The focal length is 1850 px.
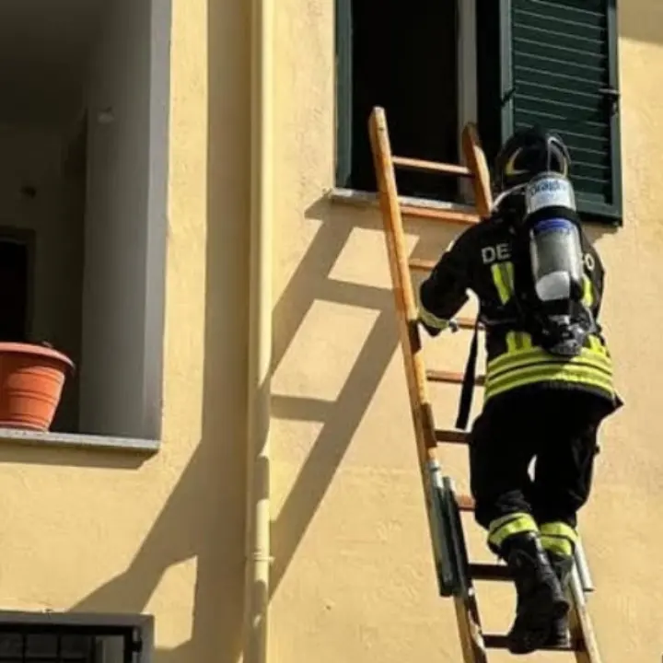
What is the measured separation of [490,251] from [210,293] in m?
1.29

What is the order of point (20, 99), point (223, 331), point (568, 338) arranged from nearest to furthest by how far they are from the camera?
point (568, 338)
point (223, 331)
point (20, 99)

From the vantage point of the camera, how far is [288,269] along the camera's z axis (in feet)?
22.5

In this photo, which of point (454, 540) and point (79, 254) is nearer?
point (454, 540)

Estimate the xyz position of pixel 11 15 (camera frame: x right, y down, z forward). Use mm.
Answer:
(-1443, -1426, 8344)

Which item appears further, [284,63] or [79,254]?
[79,254]

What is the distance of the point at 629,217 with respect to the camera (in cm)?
743

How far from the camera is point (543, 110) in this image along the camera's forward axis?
293 inches

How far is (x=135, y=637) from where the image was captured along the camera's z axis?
6.32 m

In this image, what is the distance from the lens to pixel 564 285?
220 inches

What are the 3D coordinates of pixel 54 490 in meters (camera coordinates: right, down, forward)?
(-0.93, 0.54, 6.25)

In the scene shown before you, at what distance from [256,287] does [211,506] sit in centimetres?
82

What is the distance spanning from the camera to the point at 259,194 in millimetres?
6785

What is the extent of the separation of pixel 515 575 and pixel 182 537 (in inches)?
56.9

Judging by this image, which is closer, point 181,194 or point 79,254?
point 181,194

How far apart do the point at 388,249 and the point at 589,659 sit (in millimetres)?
1808

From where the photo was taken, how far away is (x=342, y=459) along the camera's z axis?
670 cm

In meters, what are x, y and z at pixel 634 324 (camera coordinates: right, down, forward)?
(1.19, -0.03, 7.28)

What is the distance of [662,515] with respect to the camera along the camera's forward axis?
279 inches

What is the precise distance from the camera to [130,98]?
24.6ft

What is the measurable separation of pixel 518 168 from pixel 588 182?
1489 mm

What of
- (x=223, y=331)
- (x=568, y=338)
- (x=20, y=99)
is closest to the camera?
(x=568, y=338)

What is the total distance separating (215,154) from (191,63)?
0.36 m
